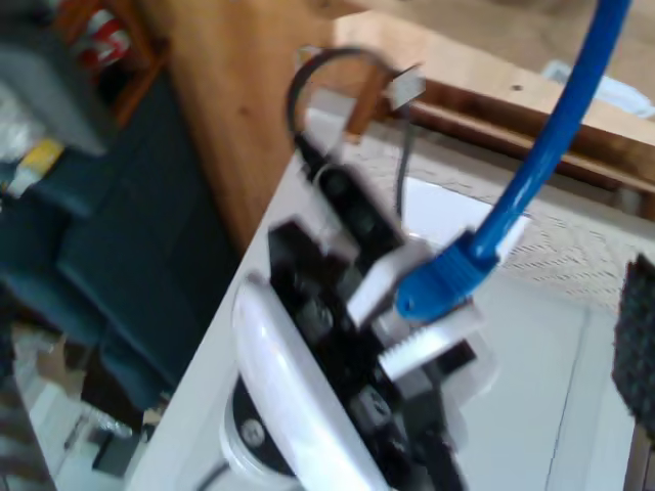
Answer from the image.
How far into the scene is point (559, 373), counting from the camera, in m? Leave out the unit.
1.75
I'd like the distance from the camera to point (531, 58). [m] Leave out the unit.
0.43
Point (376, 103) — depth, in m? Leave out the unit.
1.50
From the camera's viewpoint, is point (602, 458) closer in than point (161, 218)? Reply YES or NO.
YES.
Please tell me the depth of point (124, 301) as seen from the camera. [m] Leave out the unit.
2.48
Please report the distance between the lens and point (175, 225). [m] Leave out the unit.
2.69
